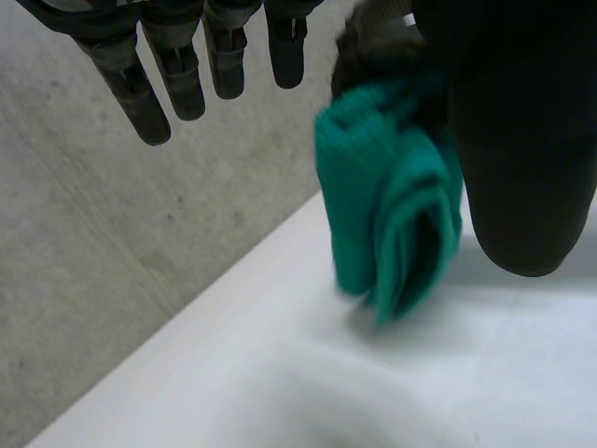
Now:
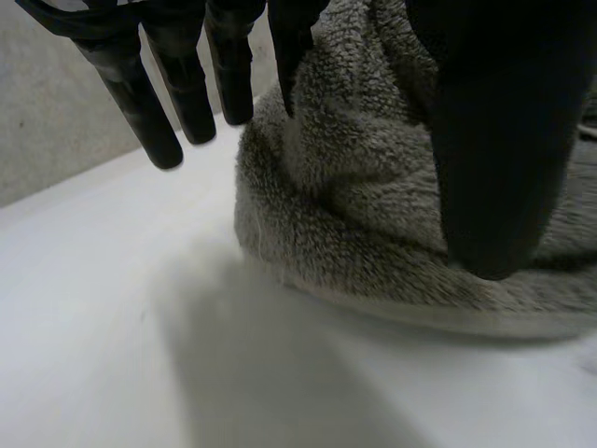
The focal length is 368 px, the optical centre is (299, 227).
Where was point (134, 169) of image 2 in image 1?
[151, 388]
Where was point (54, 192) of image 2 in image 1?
[66, 432]
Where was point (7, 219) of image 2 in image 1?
out of view
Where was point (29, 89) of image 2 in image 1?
[26, 327]
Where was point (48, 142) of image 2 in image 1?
[50, 372]
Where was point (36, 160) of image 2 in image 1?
[40, 395]
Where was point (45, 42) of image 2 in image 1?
[38, 278]
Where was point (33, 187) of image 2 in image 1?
[38, 425]
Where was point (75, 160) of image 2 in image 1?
[80, 380]
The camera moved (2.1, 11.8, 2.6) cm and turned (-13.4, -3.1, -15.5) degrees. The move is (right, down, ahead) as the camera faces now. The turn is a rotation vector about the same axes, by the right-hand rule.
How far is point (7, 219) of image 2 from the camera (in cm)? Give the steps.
Match in image 1: out of view, so can't triangulate
Estimated depth ≈ 46.6 cm
